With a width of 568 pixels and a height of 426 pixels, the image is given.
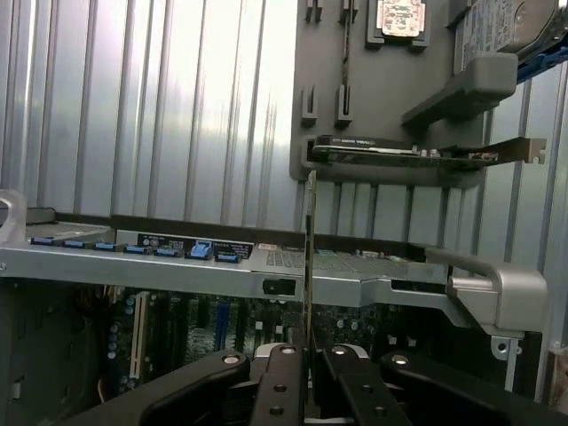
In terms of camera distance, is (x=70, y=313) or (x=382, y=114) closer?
(x=70, y=313)

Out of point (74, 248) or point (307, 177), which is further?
point (307, 177)

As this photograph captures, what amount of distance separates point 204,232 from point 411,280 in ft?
0.700

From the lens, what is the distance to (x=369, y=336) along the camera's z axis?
1.198ft

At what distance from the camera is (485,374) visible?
0.799 ft

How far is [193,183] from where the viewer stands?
0.373 metres

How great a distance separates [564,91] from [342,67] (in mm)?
254

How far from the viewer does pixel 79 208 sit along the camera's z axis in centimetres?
37.0

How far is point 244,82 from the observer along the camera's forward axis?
373mm

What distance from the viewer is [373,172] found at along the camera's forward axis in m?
0.374

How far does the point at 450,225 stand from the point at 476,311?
18.6 cm

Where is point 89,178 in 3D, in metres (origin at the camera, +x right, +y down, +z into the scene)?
(-0.207, -0.041, 0.370)

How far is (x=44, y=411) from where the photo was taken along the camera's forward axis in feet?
0.903

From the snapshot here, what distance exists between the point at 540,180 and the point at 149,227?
0.432 metres

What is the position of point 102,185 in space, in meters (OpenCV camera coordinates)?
(-0.192, -0.034, 0.370)

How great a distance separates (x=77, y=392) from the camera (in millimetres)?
323

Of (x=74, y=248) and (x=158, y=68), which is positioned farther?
(x=158, y=68)
